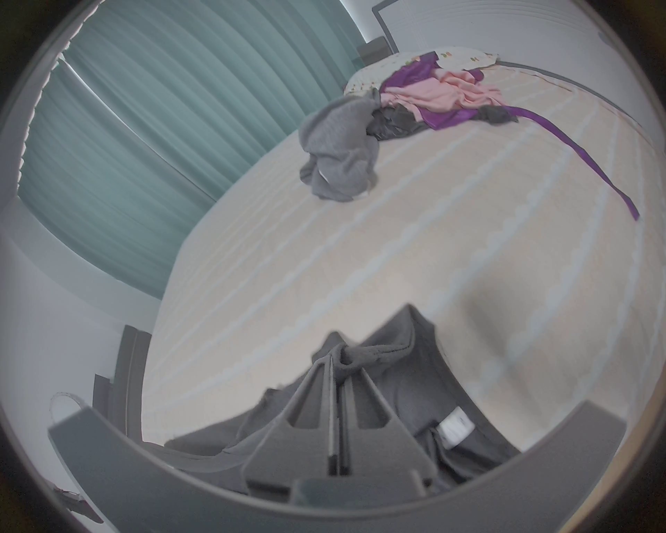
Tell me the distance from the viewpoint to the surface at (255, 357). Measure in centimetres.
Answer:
22.9 cm, roughly.
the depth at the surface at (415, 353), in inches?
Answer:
I'd estimate 5.3 in.
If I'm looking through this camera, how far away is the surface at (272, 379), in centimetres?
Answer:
The depth is 19.7 cm.
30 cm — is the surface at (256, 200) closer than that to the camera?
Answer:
No.
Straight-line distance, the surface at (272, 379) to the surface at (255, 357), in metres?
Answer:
Best guess: 0.049 m.
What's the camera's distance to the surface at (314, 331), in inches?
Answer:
Depth: 8.0 in.
